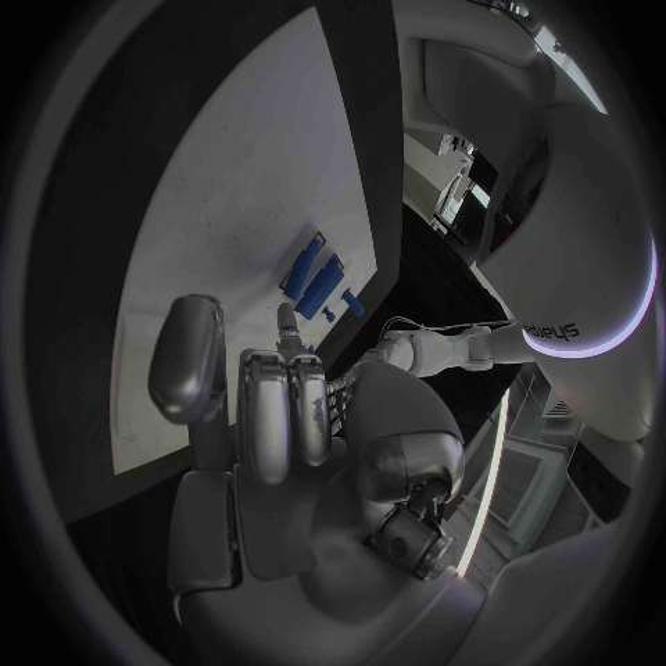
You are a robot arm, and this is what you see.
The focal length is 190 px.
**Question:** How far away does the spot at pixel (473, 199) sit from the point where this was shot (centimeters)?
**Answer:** 101.2 centimeters.

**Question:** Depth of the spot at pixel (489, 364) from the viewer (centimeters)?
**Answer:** 41.8 centimeters.

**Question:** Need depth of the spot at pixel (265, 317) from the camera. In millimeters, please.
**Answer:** 194 millimeters.

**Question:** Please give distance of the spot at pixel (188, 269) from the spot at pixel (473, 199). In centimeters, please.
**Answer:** 168.1 centimeters.

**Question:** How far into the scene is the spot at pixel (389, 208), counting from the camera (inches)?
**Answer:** 10.0 inches.

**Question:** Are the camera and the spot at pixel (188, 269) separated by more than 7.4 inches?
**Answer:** Nope.

